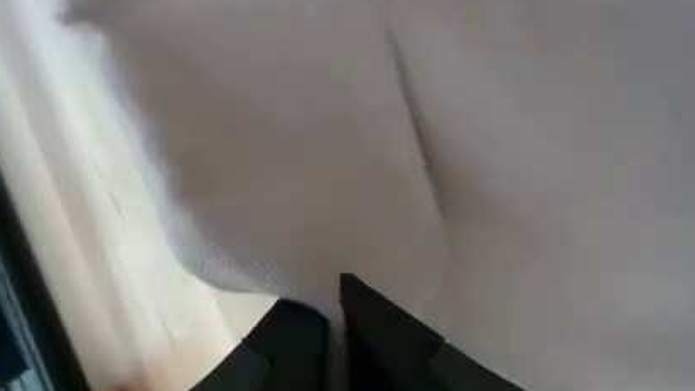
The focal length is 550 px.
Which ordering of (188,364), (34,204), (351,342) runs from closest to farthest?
(351,342), (188,364), (34,204)

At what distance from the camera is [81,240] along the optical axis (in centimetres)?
27.4

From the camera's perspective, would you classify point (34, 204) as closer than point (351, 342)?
No

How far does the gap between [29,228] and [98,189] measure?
0.09 metres

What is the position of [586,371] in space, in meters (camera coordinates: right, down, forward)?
(0.064, 0.048, 0.155)

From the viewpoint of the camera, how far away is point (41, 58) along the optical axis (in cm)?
25.5

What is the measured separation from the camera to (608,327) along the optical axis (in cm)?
14.9

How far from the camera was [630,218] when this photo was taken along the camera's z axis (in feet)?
0.46

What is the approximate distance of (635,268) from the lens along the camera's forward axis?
143 millimetres

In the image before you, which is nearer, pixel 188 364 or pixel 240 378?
pixel 240 378

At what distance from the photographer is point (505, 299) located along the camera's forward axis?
16.2 cm

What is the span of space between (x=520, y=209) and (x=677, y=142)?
0.126 ft

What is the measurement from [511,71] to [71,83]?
20.2 cm

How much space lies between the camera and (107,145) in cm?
24.3

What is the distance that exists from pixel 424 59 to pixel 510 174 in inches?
1.55

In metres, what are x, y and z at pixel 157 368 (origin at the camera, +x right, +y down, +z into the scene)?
(-0.096, 0.087, 0.264)

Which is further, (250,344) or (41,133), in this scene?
(41,133)

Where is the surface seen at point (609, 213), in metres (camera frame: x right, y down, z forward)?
(0.064, 0.004, 0.143)

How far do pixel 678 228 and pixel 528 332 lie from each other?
0.155 feet

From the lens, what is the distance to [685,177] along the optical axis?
13.3 centimetres

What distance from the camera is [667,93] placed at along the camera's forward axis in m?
0.13

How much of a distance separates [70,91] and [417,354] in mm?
238

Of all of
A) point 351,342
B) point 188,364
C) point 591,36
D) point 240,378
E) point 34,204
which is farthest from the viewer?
point 34,204
